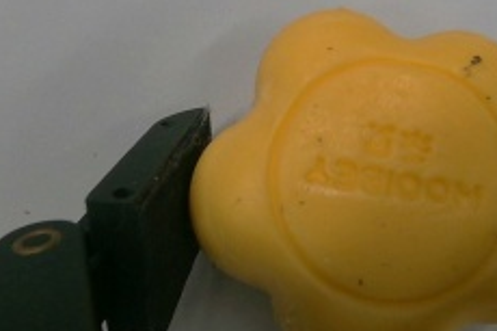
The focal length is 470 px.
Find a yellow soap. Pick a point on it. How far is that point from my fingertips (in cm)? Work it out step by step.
Where the fingertips would meet: pixel (355, 143), depth ≈ 11.4 cm
Yellow soap: pixel (377, 208), depth ≈ 6.3 cm
Forward = object depth - fingertip depth = 6.3 - 11.4 = -5.1 cm
Right of the fingertips ≈ -0.1 cm
Down from the fingertips ≈ 0.6 cm
Distance = √(forward² + right² + down²) = √((-5.1)² + (-0.1)² + 0.6²) = 5.1 cm
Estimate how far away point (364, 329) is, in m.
0.063
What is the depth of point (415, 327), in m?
0.063
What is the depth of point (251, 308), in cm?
10.0
